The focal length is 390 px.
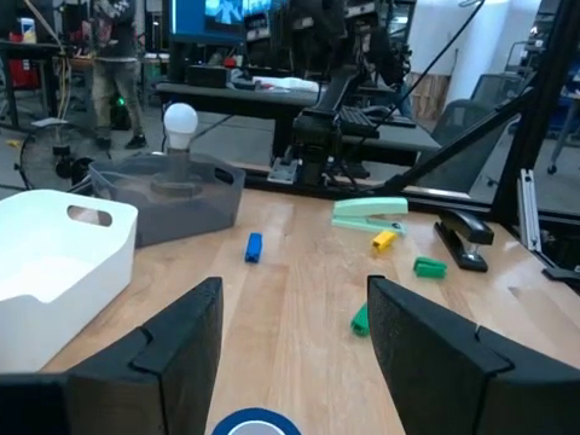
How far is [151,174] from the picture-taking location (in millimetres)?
718

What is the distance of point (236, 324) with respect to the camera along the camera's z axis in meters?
0.376

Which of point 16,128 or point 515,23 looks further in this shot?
point 515,23

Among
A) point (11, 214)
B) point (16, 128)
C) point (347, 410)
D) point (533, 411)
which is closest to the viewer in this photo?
point (533, 411)

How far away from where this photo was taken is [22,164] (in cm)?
230.1

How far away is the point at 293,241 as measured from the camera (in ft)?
1.866

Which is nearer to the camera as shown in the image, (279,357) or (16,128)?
(279,357)

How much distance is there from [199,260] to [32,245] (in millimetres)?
190

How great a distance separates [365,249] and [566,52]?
1.458ft

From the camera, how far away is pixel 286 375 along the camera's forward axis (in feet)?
1.067

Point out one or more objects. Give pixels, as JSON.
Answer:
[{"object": "blue roll", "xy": [254, 424]}]

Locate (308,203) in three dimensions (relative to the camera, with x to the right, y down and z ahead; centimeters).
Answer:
(3.2, -2.5, 71.9)

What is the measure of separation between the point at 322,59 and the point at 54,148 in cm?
229.1

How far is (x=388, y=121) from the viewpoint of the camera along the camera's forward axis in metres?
1.327

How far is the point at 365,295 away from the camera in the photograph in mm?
459

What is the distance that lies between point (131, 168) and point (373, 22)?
0.461 m

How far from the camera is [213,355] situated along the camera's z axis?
89 mm

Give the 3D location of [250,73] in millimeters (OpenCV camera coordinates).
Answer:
(-126, -454, 1225)
